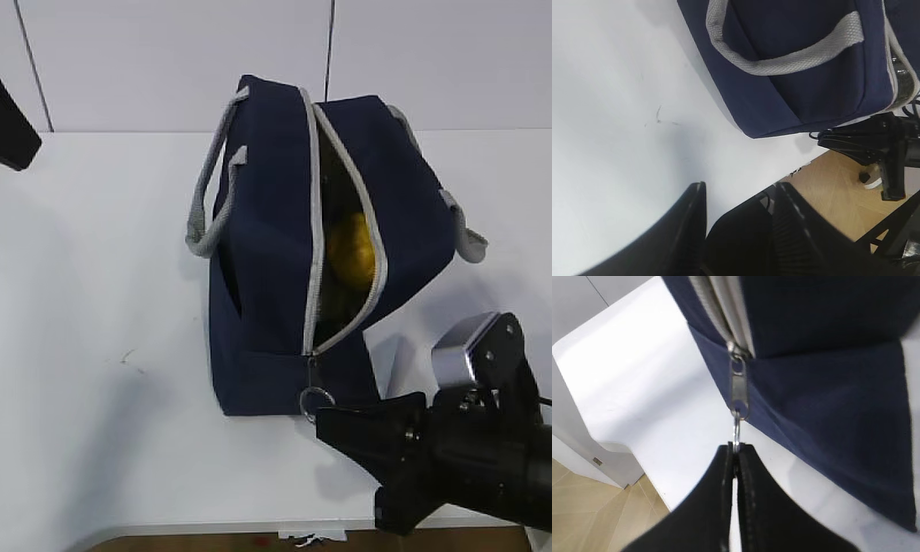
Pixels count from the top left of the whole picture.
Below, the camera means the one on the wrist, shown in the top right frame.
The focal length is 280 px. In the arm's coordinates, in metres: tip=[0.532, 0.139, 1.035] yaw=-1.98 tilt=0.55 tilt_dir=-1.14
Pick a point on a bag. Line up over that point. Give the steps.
Bag: pixel (805, 74)
Going straight down, the gripper lands at: (662, 158)
Gap right in the picture ≈ 0.099 m
Gap up in the picture ≈ 0.082 m
Picture right, in the arm's axes = (cos(yaw), sin(yaw)) = (cos(-1.98), sin(-1.98)) = (-0.398, -0.917)
Picture up, in the arm's axes = (-sin(yaw), cos(yaw)) = (0.917, -0.398)
Move = gap right · picture right + gap up · picture up = 0.099 · (-0.398, -0.917) + 0.082 · (0.917, -0.398) = (0.036, -0.123) m
Goal = tip + move = (0.532, 0.139) + (0.036, -0.123) = (0.568, 0.016) m
Distance to move = √(0.036² + (-0.123)²) = 0.128 m
Already lined up (within 0.02 m)? 0.128 ≥ 0.02, so no
